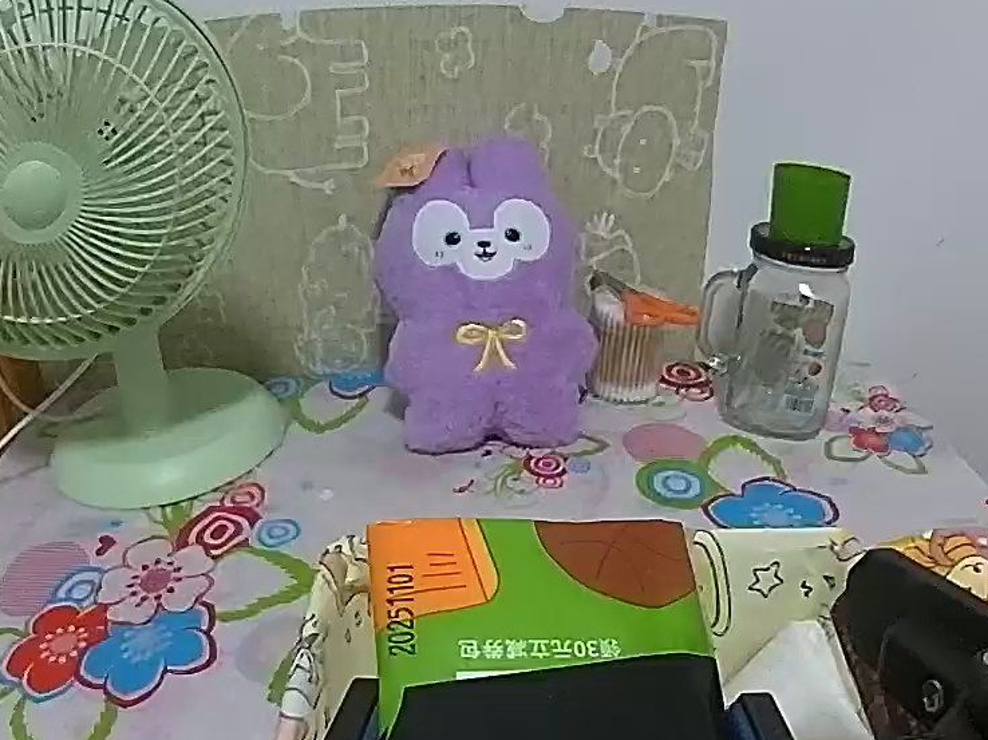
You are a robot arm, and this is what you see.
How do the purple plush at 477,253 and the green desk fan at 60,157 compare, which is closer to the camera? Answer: The green desk fan, it seems.
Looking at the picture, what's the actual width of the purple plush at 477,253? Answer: Somewhere near 11.9 centimeters.
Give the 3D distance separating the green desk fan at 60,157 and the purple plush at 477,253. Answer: Just about 27.3 centimeters.
